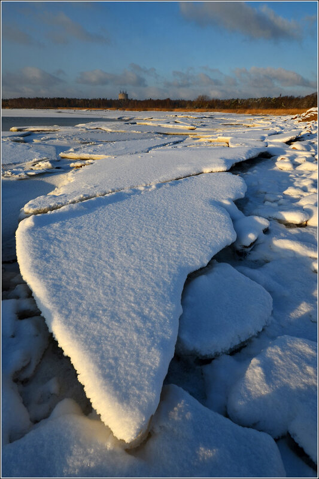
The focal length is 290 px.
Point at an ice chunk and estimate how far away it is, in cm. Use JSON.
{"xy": [124, 283], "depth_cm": 120.4}
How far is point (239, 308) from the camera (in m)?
1.240
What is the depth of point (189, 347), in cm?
117.7
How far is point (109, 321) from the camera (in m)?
1.143
